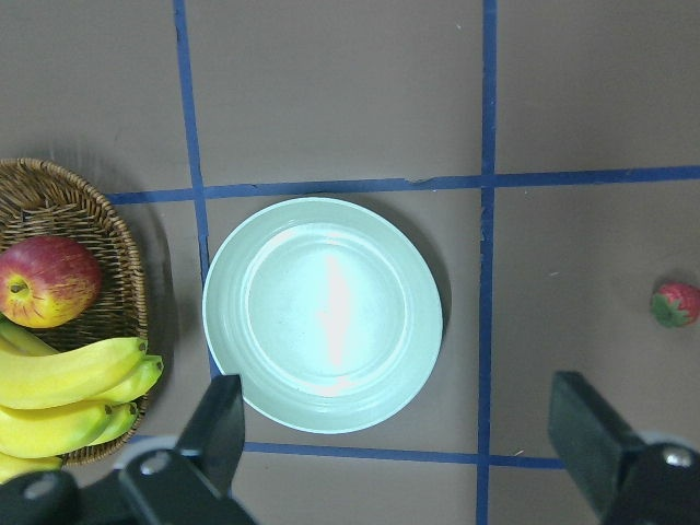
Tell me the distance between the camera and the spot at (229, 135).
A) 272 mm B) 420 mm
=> B) 420 mm
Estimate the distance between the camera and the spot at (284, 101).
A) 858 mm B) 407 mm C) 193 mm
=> B) 407 mm
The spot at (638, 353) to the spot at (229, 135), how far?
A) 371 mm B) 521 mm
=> A) 371 mm
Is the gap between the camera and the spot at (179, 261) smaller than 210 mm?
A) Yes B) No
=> B) No
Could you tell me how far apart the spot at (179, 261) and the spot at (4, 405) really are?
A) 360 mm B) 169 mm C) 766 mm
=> B) 169 mm
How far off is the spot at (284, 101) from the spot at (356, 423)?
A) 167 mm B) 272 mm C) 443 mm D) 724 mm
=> B) 272 mm
